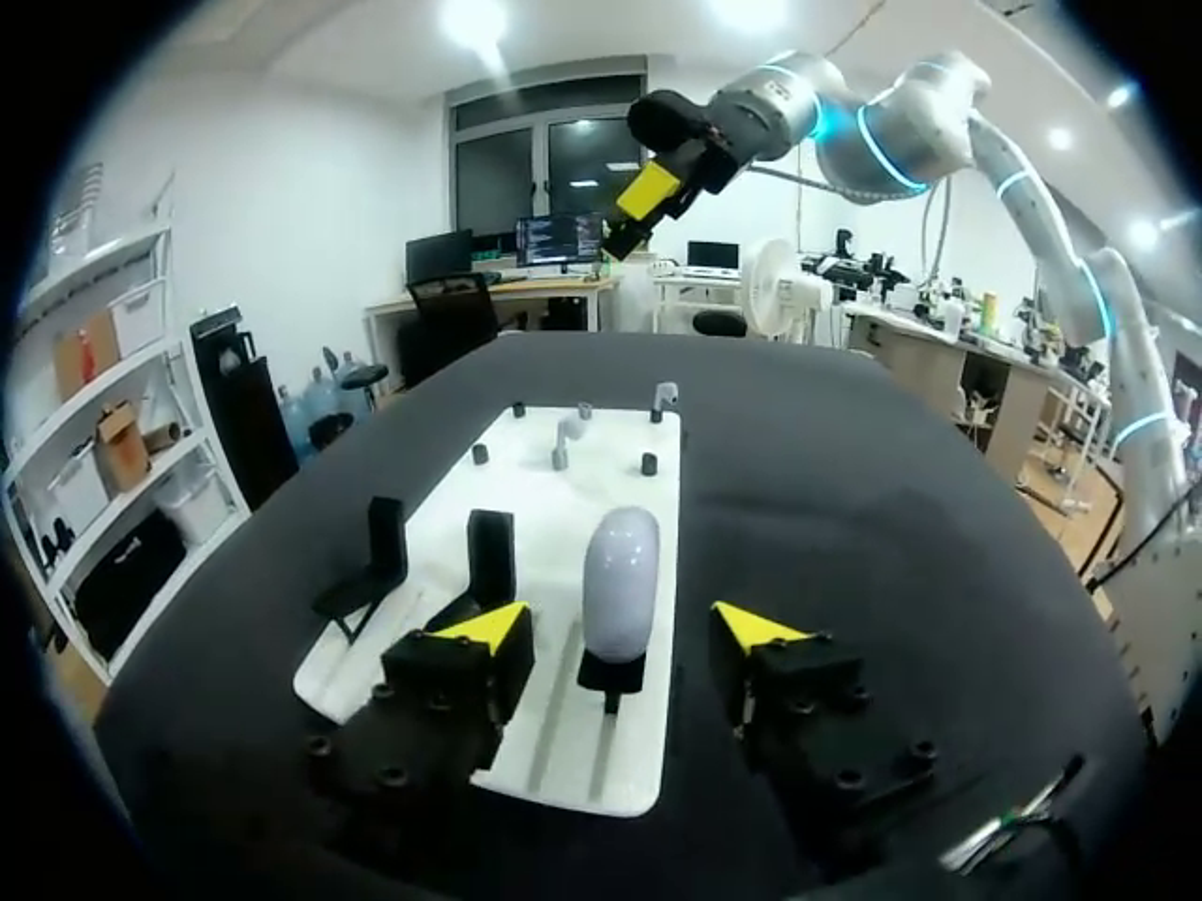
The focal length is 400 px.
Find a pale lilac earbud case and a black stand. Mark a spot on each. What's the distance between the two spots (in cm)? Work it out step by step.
Pale lilac earbud case: at (620, 575), depth ≈ 11.2 cm
Black stand: at (611, 672), depth ≈ 11.2 cm
Gap across the image ≈ 3.4 cm
Depth gap = 11.2 − 11.2 = 0.0 cm
Straight-line distance = √(gap across the image² + depth gap²) = √(3.4² + 0.0²) = 3.4 cm
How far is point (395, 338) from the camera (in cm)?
257.6
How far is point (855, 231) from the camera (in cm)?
205.8
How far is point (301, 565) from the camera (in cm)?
18.1
